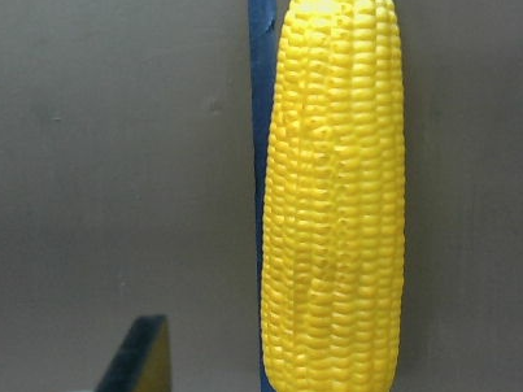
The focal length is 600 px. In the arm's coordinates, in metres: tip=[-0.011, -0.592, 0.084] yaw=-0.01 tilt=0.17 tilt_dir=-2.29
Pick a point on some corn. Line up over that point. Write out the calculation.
Corn: at (332, 216)
Spot straight below the gripper: (350, 260)
Error right in the picture ≈ -0.006 m
Error up in the picture ≈ 0.015 m
Picture right, in the arm's axes = (cos(yaw), sin(yaw)) = (cos(-0.01), sin(-0.01)) = (1.000, -0.010)
Picture up, in the arm's axes = (-sin(yaw), cos(yaw)) = (0.010, 1.000)
Move = error right · picture right + error up · picture up = -0.006 · (1.000, -0.010) + 0.015 · (0.010, 1.000) = (-0.006, 0.015) m
New position = tip + move = (-0.011, -0.592) + (-0.006, 0.015) = (-0.017, -0.577) m
Length of the move = √((-0.006)² + 0.015²) = 0.016 m
Lined up to begin with (within 0.02 m)? 0.016 < 0.02, so yes
